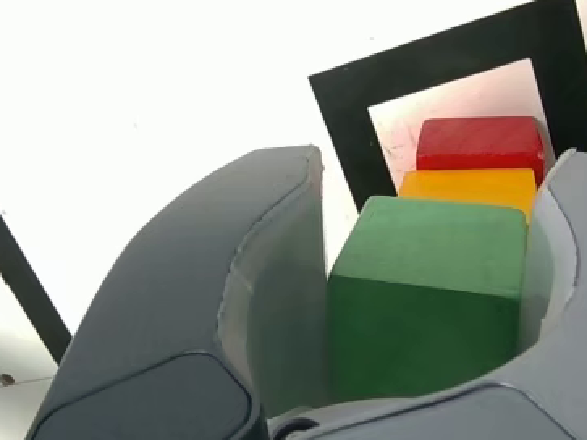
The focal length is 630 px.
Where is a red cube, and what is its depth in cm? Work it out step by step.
Location: (466, 143)
Endpoints: (420, 136), (542, 151)
Apparent span = √((542 − 420)² + (151 − 136)²) = 123 px
Real span ≈ 4.2 cm
Depth = focal length × real span / apparent span = 630 × 4.2 / 123 = 21.5 cm
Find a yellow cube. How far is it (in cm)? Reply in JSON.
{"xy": [495, 185], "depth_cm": 18.7}
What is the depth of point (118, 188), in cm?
28.3
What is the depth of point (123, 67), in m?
0.258
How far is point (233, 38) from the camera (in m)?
0.243
